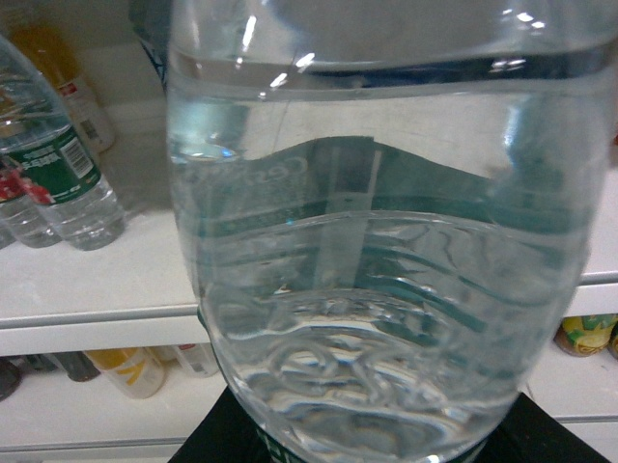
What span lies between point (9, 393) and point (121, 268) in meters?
0.445

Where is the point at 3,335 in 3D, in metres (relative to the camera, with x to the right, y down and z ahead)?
(-0.272, 0.082, 0.331)

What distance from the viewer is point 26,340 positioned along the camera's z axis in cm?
33.3

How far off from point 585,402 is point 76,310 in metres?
0.611

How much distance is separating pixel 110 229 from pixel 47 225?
6.7cm

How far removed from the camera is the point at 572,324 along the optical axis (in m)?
0.521

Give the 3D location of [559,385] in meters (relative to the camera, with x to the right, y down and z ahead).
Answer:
(0.333, 0.199, 0.527)

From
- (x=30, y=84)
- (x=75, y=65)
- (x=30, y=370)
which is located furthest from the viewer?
(x=30, y=370)

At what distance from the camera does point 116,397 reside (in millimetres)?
583

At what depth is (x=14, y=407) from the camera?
595 millimetres

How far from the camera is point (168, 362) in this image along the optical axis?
2.009 ft

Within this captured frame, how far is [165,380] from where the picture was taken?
1.941 feet

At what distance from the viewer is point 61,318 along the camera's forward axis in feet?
1.080

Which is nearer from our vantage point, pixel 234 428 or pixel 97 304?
pixel 234 428

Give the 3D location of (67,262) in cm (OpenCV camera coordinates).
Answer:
(-24.8, 2.2, 37.9)

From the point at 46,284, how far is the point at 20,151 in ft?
0.412

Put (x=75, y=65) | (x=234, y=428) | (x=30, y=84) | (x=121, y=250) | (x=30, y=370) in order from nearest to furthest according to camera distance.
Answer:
(x=234, y=428) → (x=30, y=84) → (x=121, y=250) → (x=75, y=65) → (x=30, y=370)

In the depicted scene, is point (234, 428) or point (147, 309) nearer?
point (234, 428)

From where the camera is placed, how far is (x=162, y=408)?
562 millimetres

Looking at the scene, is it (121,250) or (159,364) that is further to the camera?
(159,364)

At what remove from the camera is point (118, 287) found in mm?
343

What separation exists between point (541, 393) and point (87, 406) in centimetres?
65.7

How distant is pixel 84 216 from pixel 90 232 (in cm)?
2.1
